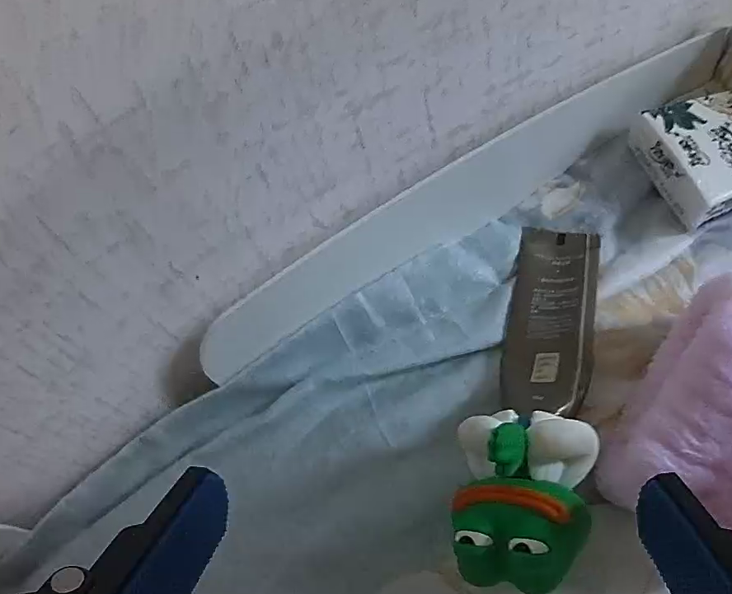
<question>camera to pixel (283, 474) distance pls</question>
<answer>Roughly 15.4 cm.</answer>
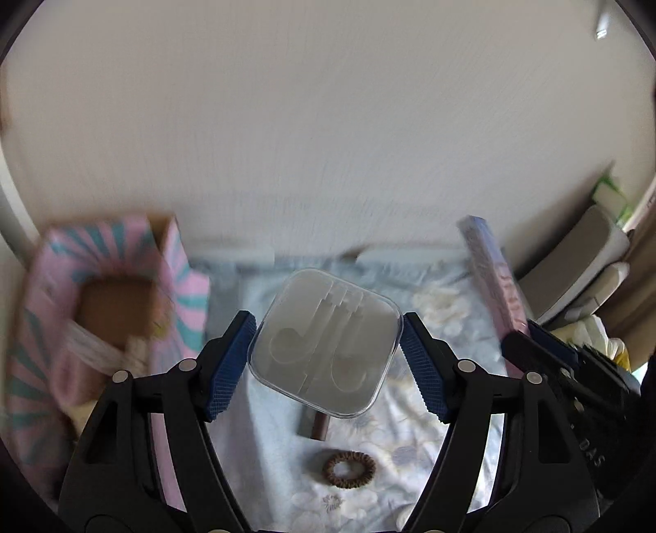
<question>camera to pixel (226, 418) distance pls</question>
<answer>Roughly 18.0 cm.</answer>
